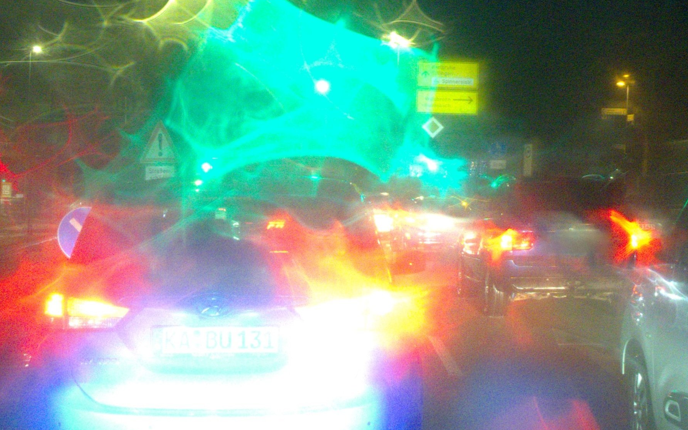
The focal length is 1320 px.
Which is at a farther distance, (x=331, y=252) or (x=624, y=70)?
(x=624, y=70)

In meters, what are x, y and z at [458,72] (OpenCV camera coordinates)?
(4.19, -5.18, 48.21)

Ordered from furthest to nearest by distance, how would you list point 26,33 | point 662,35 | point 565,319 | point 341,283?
point 662,35 > point 565,319 > point 26,33 > point 341,283

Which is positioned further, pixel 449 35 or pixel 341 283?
pixel 449 35

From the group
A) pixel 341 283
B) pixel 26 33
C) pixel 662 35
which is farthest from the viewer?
pixel 662 35

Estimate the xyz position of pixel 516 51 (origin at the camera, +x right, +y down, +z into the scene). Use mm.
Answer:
(6297, -5926, 48031)

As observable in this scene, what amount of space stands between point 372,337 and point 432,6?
1713 inches

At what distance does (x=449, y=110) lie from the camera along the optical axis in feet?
158

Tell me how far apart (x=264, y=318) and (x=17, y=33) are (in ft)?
30.1

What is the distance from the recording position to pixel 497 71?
48235mm

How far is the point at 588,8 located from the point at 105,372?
144ft

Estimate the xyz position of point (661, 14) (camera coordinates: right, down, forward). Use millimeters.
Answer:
(11238, -7037, 46458)

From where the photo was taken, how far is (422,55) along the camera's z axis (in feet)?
158

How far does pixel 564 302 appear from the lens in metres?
15.2

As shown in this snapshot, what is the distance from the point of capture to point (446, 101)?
1899 inches

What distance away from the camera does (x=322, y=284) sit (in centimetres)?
530

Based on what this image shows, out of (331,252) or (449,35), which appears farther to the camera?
(449,35)

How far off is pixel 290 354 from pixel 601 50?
43.6m

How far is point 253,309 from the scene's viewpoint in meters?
5.32

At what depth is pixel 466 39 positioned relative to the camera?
158 feet

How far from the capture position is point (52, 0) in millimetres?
13743

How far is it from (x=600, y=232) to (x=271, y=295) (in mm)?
10368

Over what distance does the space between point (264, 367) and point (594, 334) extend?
33.9ft
